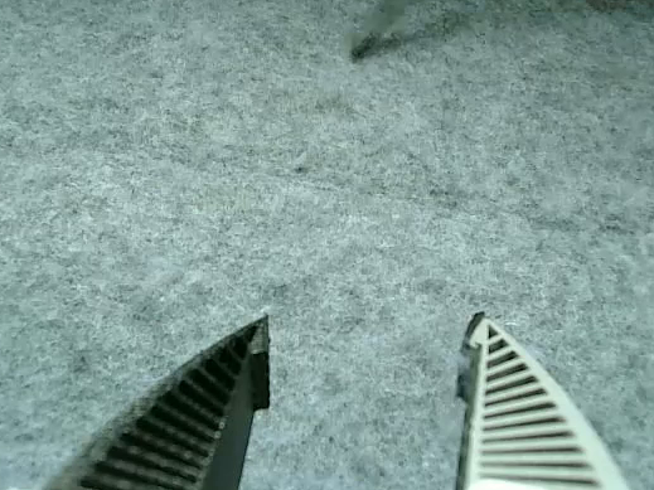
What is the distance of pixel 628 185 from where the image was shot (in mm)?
223

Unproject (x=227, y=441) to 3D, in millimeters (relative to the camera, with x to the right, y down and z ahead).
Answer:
(-18, 35, 99)

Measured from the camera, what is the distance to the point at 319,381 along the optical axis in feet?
0.55

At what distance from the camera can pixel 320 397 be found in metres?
0.17

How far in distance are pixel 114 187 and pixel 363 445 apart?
0.11 metres

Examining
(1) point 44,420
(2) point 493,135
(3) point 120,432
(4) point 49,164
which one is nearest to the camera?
(3) point 120,432

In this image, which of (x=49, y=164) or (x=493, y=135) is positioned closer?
(x=49, y=164)

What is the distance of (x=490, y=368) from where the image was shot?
0.11m

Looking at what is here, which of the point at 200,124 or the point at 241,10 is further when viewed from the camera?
the point at 241,10

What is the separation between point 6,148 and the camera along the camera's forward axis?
180mm

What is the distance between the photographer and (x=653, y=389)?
186mm

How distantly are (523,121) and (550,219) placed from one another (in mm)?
44

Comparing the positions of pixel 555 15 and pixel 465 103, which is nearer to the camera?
pixel 465 103

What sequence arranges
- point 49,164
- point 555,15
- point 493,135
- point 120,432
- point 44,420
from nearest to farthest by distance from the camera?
point 120,432 → point 44,420 → point 49,164 → point 493,135 → point 555,15

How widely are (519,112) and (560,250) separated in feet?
0.20

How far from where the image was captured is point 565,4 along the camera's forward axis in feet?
0.87

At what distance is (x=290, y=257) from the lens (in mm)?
182

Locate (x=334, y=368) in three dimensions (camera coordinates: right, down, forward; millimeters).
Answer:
(2, 37, 169)

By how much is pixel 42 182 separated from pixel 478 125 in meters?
0.16

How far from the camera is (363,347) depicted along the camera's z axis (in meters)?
0.17

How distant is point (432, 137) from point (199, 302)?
0.352ft

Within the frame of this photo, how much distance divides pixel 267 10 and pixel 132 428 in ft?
0.61

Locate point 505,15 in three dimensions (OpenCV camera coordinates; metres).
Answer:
(0.078, -0.100, 0.255)
